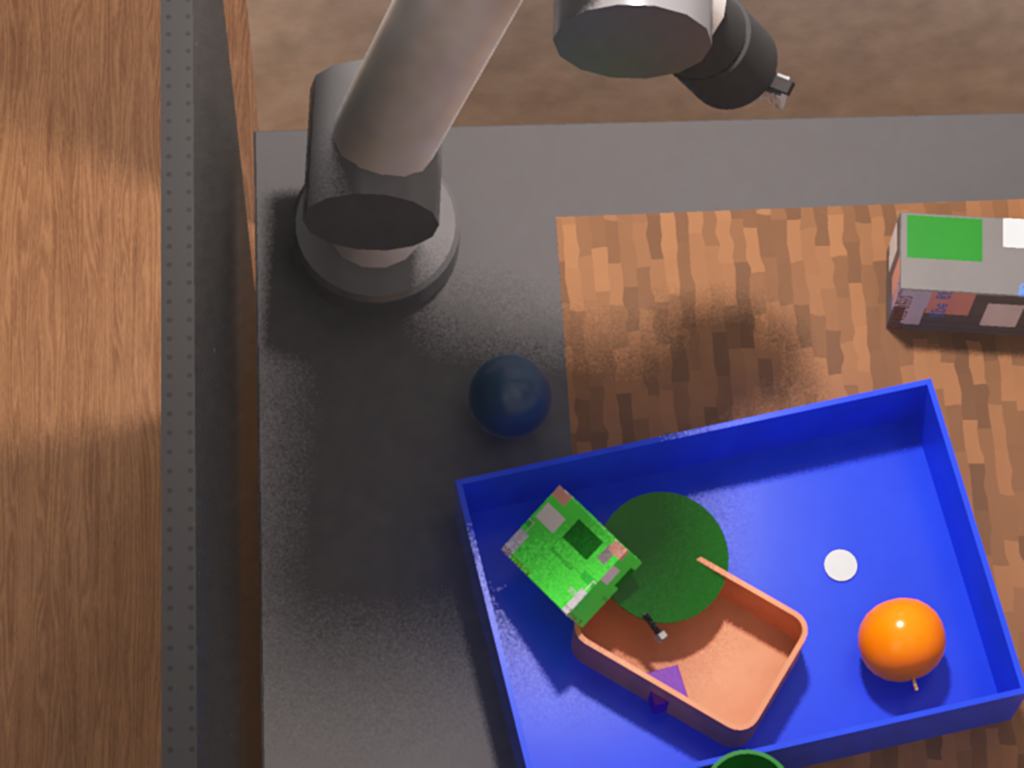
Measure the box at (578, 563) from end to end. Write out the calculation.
Real span ≈ 8.9 cm
Opposite edges: (530, 517), (611, 595)
Apparent span = √((611 - 530)² + (595 - 517)²) = 112 px
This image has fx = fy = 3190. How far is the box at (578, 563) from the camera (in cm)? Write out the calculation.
Depth = focal length · real span / apparent span = 3190 · 8.9 / 112 = 253.5 cm
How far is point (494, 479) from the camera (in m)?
2.445
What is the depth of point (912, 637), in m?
2.410
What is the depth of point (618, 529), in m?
2.442
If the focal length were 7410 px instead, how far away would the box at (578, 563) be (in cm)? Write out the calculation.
Depth = focal length · real span / apparent span = 7410 · 8.9 / 112 = 588.8 cm
